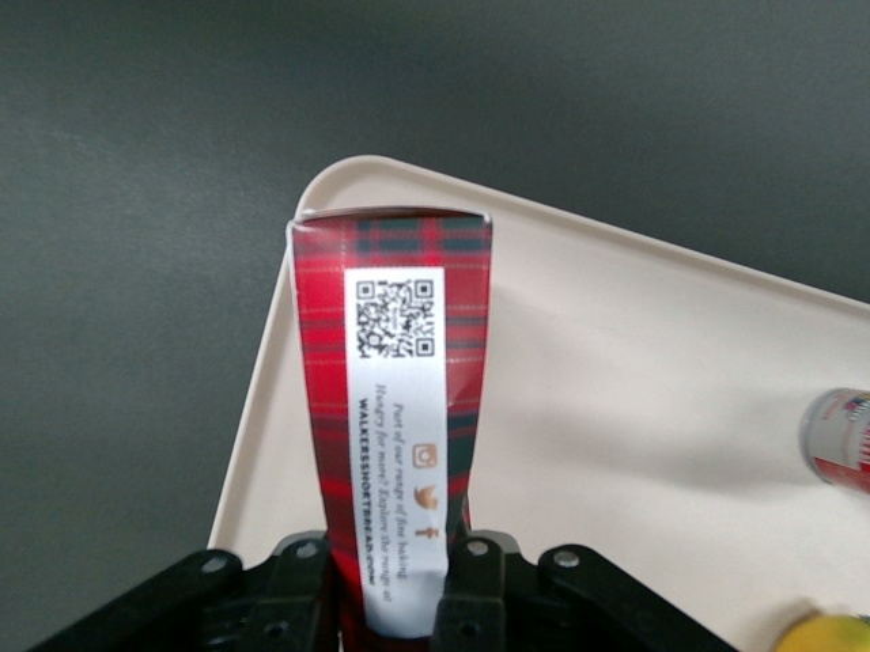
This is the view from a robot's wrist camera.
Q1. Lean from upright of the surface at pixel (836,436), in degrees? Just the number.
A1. 2

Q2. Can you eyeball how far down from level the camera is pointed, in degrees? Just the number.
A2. 84

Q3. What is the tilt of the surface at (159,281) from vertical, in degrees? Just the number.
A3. 90

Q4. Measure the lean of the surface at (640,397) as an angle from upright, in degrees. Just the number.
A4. 89

